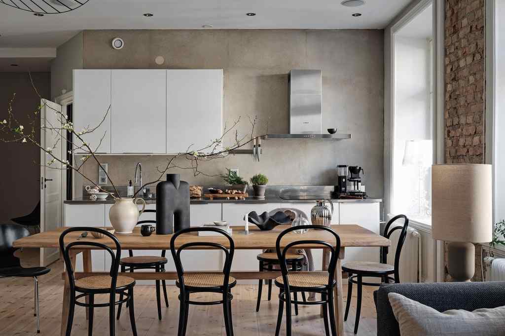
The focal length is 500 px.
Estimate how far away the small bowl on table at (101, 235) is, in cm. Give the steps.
Edges: (92, 236), (114, 230)
Actual size ≈ 15.9 cm
Size in the image = √((114 - 92)² + (236 - 230)²) = 23 px
Depth = focal length · actual size / size in the image = 500 · 15.9 / 23 = 345.7 cm
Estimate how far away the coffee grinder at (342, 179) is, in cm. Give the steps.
Edges: (342, 164), (342, 194)
Actual size ≈ 34.2 cm
Size in the image = 194 - 164 = 30 px
Depth = focal length · actual size / size in the image = 500 · 34.2 / 30 = 570.0 cm
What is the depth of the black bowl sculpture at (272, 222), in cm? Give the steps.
Edges: (247, 220), (291, 220)
Actual size ≈ 32.3 cm
Size in the image = 291 - 247 = 44 px
Depth = focal length · actual size / size in the image = 500 · 32.3 / 44 = 367.0 cm
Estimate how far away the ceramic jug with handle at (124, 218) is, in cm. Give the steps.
Edges: (109, 209), (144, 208)
Actual size ≈ 24.6 cm
Size in the image = √((144 - 109)² + (209 - 208)²) = 35 px
Depth = focal length · actual size / size in the image = 500 · 24.6 / 35 = 351.4 cm
